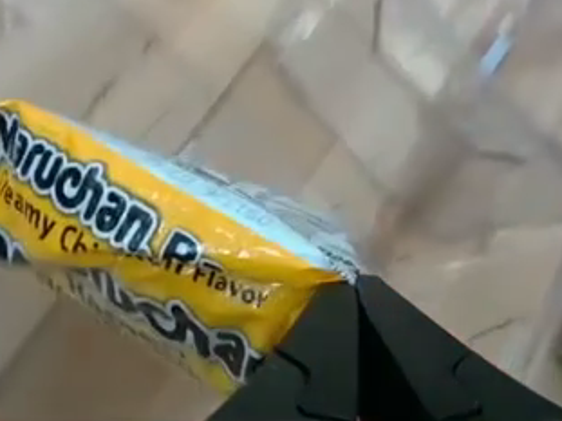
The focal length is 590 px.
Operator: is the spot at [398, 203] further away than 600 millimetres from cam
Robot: no
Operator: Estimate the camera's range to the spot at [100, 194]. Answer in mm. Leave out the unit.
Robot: 115
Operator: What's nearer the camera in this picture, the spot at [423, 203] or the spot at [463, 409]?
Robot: spot at [463, 409]
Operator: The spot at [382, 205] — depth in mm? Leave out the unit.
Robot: 281
